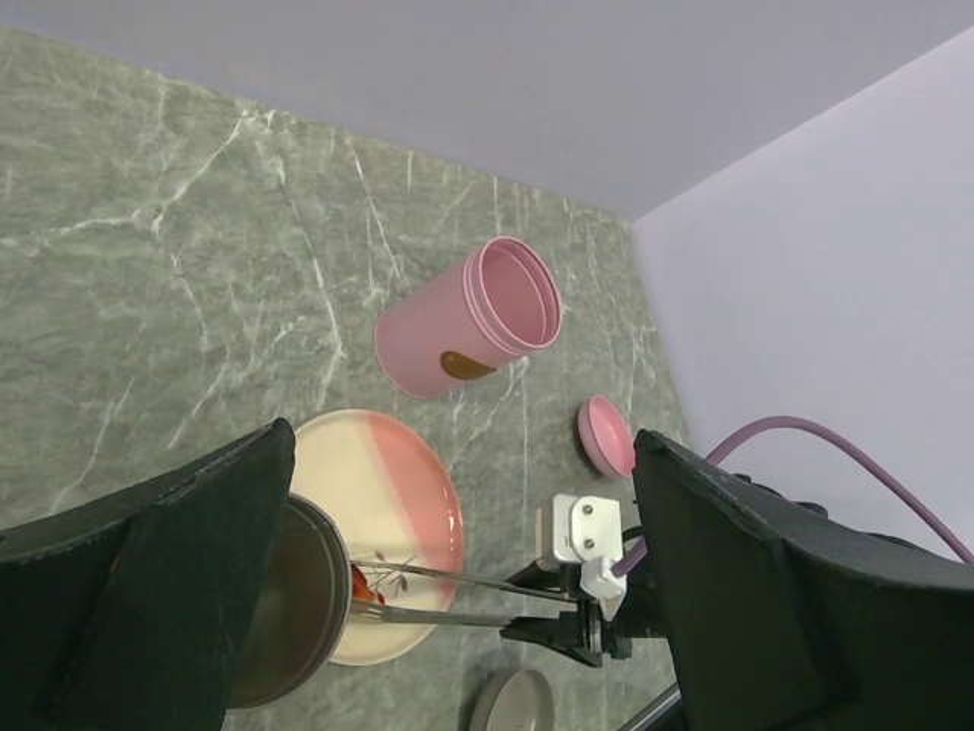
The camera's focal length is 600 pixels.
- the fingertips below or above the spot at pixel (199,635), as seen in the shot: Above
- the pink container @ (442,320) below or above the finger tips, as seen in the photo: Above
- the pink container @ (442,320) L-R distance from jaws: Left: 0.036 m
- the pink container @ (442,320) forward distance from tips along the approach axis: 0.286 m
